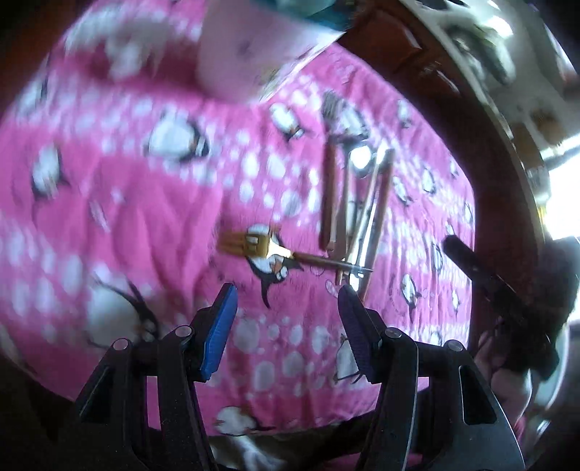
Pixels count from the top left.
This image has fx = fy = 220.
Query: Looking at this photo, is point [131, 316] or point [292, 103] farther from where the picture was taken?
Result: point [292, 103]
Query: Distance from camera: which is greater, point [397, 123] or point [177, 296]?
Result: point [397, 123]
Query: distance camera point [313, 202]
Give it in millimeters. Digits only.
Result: 198
